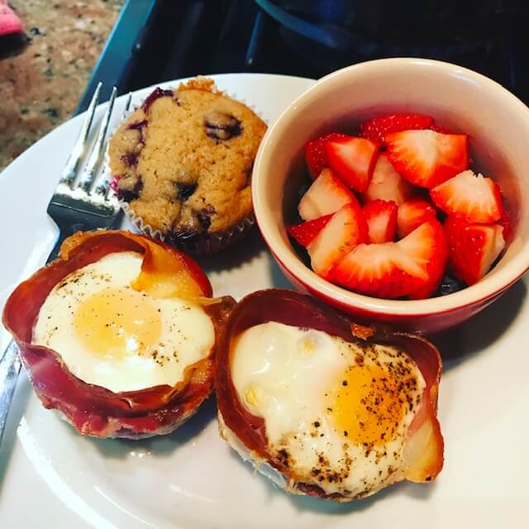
Measured from the camera, the farther of the sliced strawberry @ 394,264 and the blueberry muffin is the blueberry muffin.
In this image, the depth of the muffin paper liner is roughly 375mm.
The distance of the egg white @ 303,403 from the baked egg in prosciutto @ 326,397 is about 8mm.
The nearer to the camera, of point 170,108 and the prosciutto cup @ 350,332, is the prosciutto cup @ 350,332.
The egg white @ 303,403 sits 324mm from the camera.
